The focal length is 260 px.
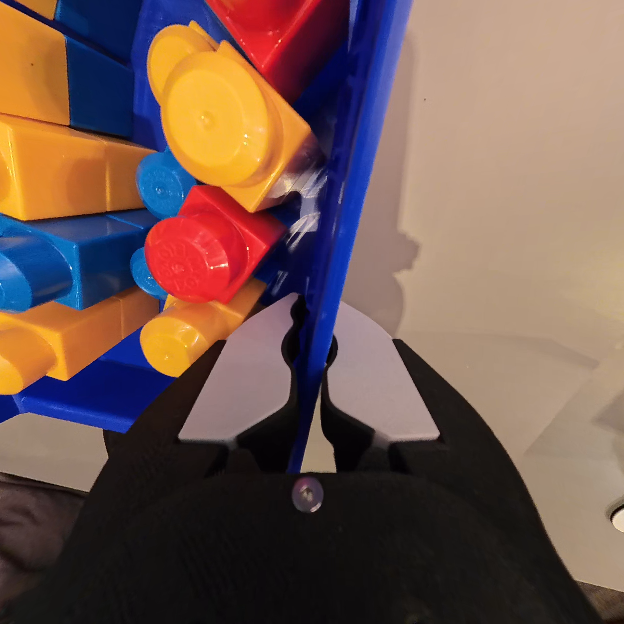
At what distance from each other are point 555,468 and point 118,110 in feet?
1.51

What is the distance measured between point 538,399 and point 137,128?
1.061 feet

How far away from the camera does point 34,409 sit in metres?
0.19

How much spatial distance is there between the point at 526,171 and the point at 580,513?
391 mm

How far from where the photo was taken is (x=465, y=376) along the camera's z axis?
198mm

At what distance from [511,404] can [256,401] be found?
0.727 ft

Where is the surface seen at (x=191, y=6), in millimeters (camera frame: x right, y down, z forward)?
(-56, -143, 123)

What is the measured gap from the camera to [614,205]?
0.464ft

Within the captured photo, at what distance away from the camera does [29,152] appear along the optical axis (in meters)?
0.09

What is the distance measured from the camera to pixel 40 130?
93 millimetres

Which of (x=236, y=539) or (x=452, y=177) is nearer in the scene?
(x=236, y=539)

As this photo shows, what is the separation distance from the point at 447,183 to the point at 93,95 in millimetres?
179

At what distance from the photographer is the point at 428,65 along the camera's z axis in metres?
0.12

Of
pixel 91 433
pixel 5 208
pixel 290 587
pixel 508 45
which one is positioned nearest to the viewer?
pixel 290 587

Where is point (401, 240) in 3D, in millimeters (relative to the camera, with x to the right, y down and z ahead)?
(55, -44, 162)

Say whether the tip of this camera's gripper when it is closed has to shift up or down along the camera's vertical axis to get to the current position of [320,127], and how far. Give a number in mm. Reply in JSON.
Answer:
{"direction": "up", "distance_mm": 87}

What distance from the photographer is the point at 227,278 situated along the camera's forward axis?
8.6 centimetres

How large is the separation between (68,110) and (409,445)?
0.18 meters

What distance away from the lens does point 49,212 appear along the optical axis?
10.4 centimetres

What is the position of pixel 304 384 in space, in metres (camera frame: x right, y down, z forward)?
(-0.003, 0.027, 0.096)

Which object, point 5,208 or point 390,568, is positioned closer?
point 390,568

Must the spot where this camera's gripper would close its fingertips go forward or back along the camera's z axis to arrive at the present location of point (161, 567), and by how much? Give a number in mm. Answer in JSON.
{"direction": "back", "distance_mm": 104}

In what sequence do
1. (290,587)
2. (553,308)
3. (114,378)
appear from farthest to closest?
1. (114,378)
2. (553,308)
3. (290,587)

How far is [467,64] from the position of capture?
0.406 feet

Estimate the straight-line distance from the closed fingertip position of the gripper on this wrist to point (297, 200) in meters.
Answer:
0.06

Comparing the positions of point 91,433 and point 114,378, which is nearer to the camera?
point 114,378

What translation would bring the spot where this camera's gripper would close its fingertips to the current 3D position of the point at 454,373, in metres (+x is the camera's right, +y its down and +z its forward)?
(0.109, 0.054, 0.053)
